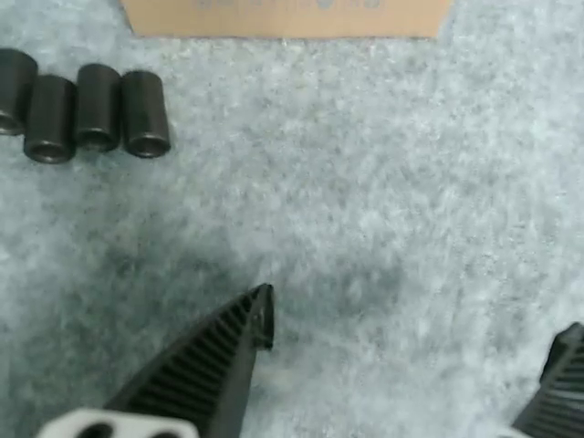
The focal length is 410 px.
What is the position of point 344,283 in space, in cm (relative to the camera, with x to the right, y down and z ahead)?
(1.6, 2.5, 15.8)

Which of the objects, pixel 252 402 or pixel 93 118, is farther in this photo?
pixel 93 118

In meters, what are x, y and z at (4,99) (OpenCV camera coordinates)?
(-0.118, -0.047, 0.162)

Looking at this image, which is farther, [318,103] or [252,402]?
[318,103]

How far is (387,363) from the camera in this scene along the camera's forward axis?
14.9 centimetres

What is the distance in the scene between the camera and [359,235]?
16.6 centimetres

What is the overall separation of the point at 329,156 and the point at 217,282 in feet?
0.235

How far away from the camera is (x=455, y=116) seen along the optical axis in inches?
7.56

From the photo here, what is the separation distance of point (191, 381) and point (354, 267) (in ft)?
0.287

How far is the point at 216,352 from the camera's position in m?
0.096

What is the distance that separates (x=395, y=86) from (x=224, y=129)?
8.4 centimetres

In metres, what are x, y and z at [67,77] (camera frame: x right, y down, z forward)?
(-0.105, -0.064, 0.185)

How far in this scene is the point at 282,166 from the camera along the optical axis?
17.5 centimetres

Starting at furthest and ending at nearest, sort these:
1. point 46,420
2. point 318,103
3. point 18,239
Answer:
point 318,103
point 18,239
point 46,420

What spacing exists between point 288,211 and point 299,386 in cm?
6.6

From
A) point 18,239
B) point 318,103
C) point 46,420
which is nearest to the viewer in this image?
point 46,420

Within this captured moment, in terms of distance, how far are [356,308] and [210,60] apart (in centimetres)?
13.2

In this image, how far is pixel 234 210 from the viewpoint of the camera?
166 millimetres

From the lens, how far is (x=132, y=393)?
3.19 inches

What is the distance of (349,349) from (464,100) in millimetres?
128

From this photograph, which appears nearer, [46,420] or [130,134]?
[46,420]

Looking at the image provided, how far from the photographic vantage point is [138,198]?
6.50 inches

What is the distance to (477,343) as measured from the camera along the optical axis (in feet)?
0.506
